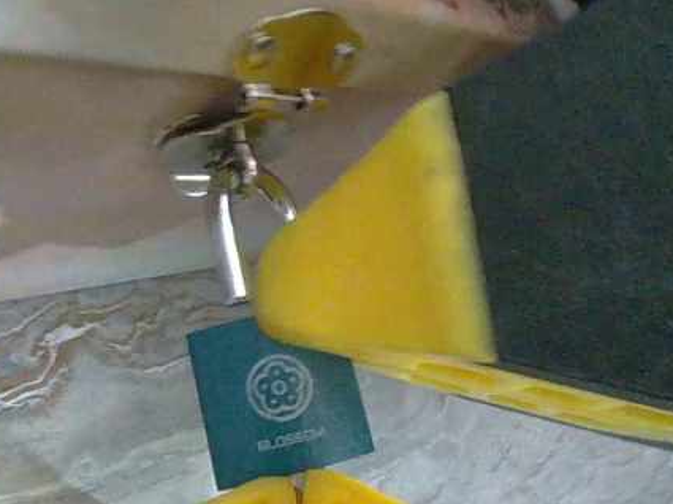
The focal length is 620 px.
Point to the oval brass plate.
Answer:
(300, 48)

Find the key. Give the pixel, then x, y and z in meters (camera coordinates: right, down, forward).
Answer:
[277,397], at (-0.009, 0.021, 0.091)

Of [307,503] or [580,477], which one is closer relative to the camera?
[307,503]

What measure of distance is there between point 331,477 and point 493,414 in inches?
4.82

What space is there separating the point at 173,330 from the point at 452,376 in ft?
0.26

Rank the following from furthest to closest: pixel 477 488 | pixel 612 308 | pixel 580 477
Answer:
pixel 580 477 > pixel 477 488 > pixel 612 308

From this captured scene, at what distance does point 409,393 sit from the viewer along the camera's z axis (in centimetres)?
17.7

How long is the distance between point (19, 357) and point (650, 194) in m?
0.11

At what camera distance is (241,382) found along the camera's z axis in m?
0.09

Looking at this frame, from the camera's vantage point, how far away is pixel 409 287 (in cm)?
7.4

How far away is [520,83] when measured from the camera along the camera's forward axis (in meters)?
0.07

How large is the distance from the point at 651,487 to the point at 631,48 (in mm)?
213

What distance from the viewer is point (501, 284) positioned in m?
0.07

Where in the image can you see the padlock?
(231, 170)

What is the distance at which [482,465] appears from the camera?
181mm

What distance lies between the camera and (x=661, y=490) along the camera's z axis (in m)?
0.23

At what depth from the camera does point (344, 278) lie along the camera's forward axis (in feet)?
0.27

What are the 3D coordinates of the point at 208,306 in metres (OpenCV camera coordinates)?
(-0.031, 0.013, 0.149)

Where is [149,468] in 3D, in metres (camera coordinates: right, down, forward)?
(-0.037, 0.043, 0.119)

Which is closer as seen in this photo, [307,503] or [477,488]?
[307,503]
